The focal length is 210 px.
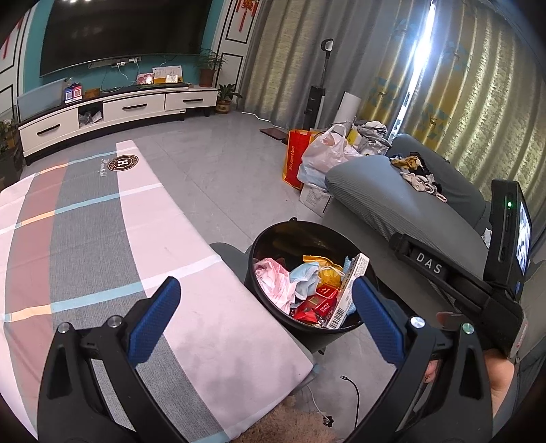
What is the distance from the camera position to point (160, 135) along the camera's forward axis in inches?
58.98

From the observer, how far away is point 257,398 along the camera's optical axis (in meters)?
0.15

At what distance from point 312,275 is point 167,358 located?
265mm

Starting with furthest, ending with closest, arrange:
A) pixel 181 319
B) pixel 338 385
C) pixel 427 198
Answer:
pixel 427 198 > pixel 338 385 > pixel 181 319

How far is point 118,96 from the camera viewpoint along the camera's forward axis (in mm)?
1198

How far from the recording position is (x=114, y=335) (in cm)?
5.3

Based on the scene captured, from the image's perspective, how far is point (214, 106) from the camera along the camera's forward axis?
6.635 feet

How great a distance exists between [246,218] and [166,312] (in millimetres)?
897

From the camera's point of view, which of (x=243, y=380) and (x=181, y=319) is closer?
(x=243, y=380)

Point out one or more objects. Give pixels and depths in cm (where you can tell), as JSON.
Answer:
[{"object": "red bag", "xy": [293, 156], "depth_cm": 119.8}, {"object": "pink wrapper", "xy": [275, 283], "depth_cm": 31.9}, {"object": "striped cloth-covered table", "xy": [85, 238]}, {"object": "blue face mask", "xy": [304, 278], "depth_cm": 34.9}, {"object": "round black trash bin", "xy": [273, 234], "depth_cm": 35.5}, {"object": "long white barcoded box", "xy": [351, 290]}]

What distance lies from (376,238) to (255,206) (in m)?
0.60

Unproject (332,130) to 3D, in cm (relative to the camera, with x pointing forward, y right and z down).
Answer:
(88.8, 31.4, -42.4)

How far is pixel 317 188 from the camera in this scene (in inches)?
41.70

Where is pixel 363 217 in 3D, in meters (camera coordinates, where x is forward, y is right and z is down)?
(0.671, 0.338, -0.008)

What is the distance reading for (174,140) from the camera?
1468 millimetres

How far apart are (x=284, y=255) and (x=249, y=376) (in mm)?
262

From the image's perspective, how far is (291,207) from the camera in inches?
44.58

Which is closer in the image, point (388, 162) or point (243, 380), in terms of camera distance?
point (243, 380)
